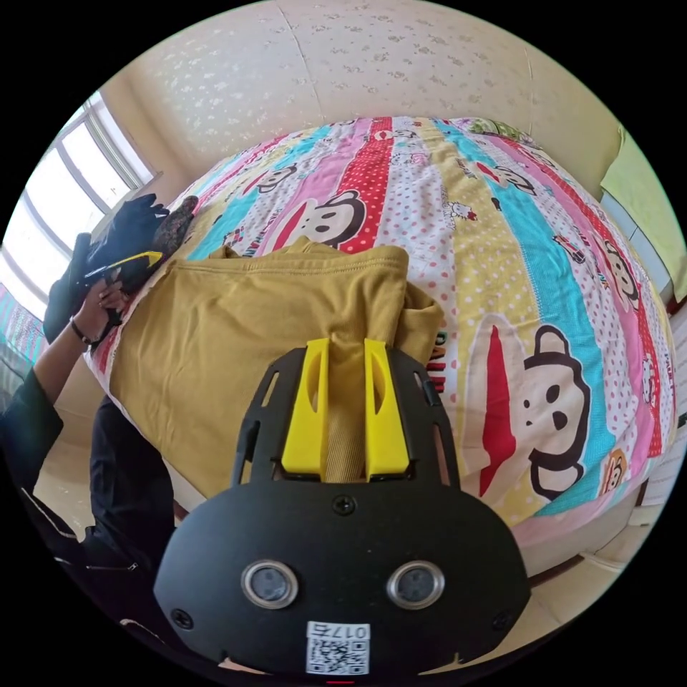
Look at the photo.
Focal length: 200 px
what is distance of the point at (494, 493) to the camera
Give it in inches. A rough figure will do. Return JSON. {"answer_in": 5}
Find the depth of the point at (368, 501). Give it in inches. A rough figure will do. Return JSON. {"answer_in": 2}
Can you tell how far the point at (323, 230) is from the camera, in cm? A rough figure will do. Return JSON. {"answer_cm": 30}
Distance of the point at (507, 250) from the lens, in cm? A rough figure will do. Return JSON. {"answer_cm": 22}
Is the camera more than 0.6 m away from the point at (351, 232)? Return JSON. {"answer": false}
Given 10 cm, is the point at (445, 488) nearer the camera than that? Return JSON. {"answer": true}
